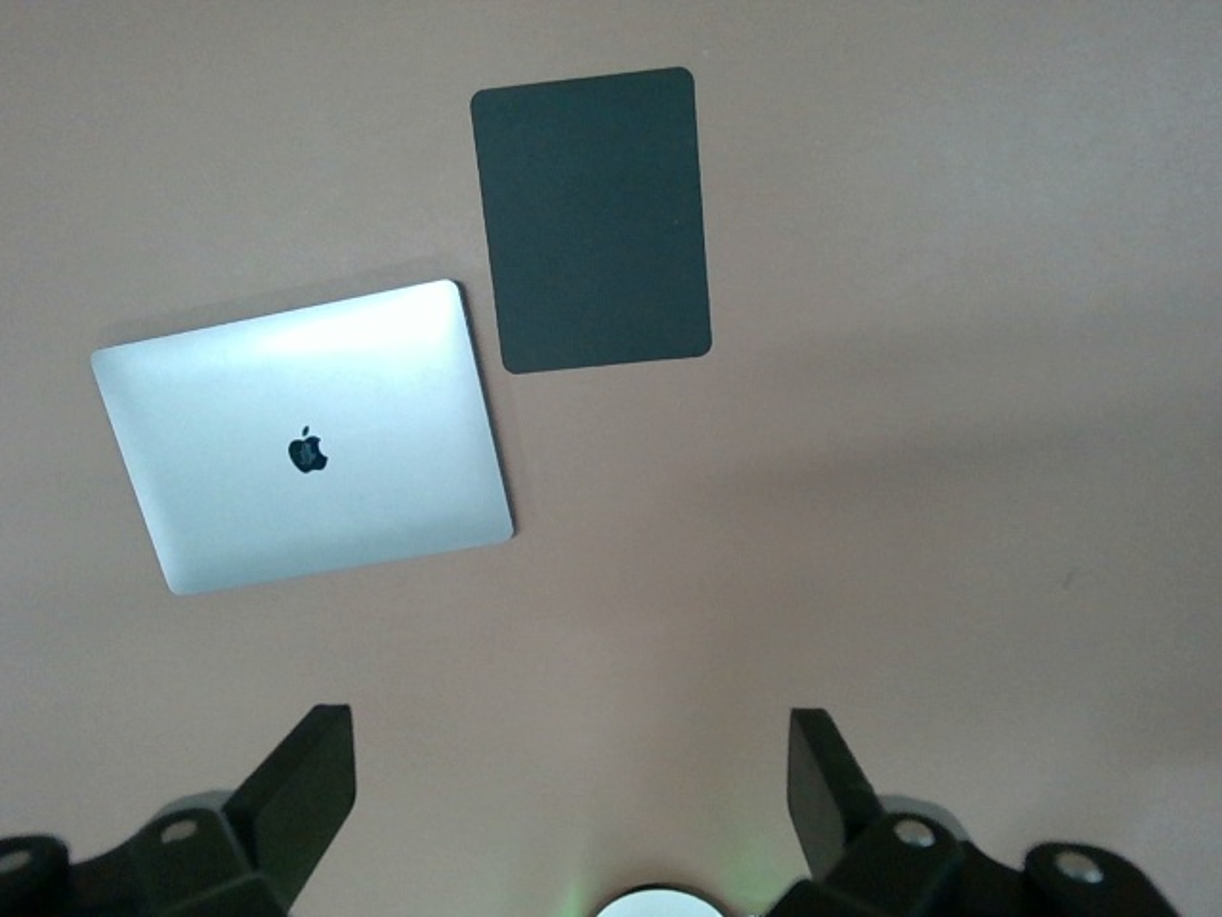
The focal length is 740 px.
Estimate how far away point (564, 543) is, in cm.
61.8
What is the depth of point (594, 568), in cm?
62.3
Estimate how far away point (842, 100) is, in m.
0.54
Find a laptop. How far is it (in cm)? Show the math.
Position in the image: (308, 440)
Edge pixels: (133, 479), (485, 408)
Span in the image = √((485 − 133)² + (479 − 408)²) = 359 px
True span ≈ 30.3 cm
Depth = focal length × true span / span in the image = 740 × 30.3 / 359 = 62.5 cm
